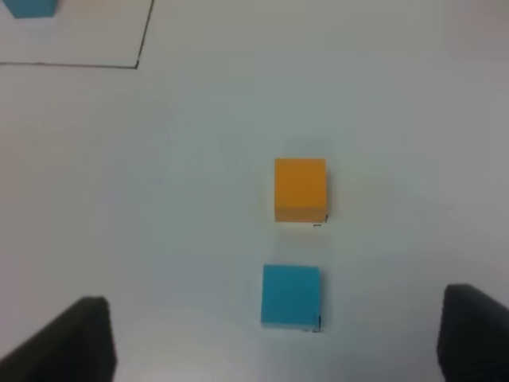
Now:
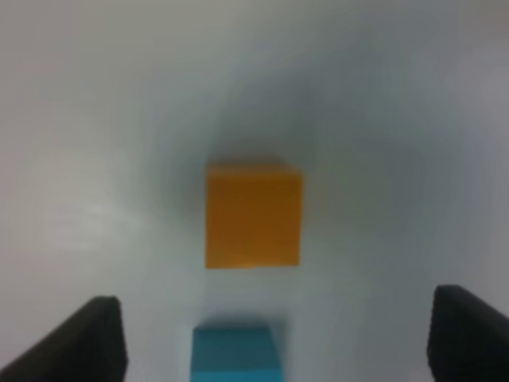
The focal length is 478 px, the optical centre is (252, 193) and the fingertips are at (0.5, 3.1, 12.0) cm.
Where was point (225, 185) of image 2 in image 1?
[283, 160]
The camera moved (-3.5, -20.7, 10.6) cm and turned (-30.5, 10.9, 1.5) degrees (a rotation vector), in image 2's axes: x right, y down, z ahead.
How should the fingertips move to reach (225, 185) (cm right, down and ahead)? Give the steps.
Match in image 1: (283, 160)
Lens distortion: small
Without the rotation = (283, 160) rotated by (30.5, -10.9, -1.5) degrees = (181, -137)
Parallax in y = -137 − 185 = -322 px
Pixels from centre = -137 − 193 = -330 px
Depth = (focal length × move down − pixels from centre × move ahead) ÷ parallax = (478 × (-20.7) − (-330) × 10.6) ÷ (-322) = (-9894.6 − (-3498)) ÷ (-322) = -6396.6 ÷ (-322) = 19.9 cm
Right of the camera = (x − centre x) × depth ÷ focal length = (225 − 252) × 19.9 ÷ 478 = -1.1 cm
Down from the camera = (y − centre y) × depth ÷ focal length = (185 − 193) × 19.9 ÷ 478 = -0.3 cm
From the fingertips = (right, down, depth) − fingertips = (-1.1, -0.3, 19.9) − (0.5, 3.1, 12.0) = (-1.6, -3.4, 7.9) cm
Would the fingertips close on that exact spot? no
